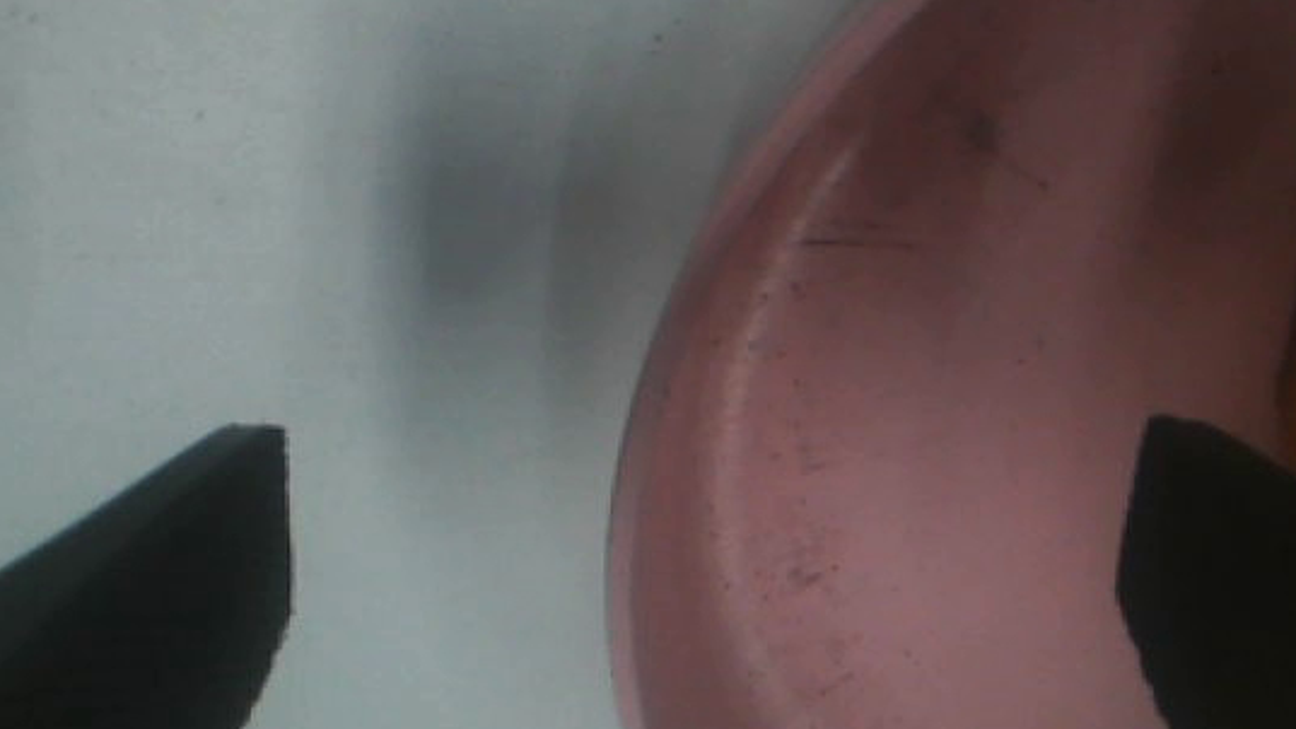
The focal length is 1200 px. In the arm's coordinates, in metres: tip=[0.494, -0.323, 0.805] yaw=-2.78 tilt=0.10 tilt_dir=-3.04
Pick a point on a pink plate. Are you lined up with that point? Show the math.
Pink plate: at (976, 464)
Spot straight below the gripper: (678, 337)
Error right in the image ≈ 0.041 m
Error up in the image ≈ -0.021 m
Image right, in the arm's axes = (cos(yaw), sin(yaw)) = (cos(-2.78), sin(-2.78)) = (-0.935, -0.354)
Image up, in the arm's axes = (-sin(yaw), cos(yaw)) = (0.354, -0.935)
Move = error right × image right + error up × image up = 0.041 × (-0.935, -0.354) + (-0.021) × (0.354, -0.935) = (-0.046, 0.005) m
Target = tip + move = (0.494, -0.323) + (-0.046, 0.005) = (0.448, -0.318) m
Length of the move = √((-0.046)² + 0.005²) = 0.046 m
Lined up (within 0.02 m)? 0.046 ≥ 0.02, so no
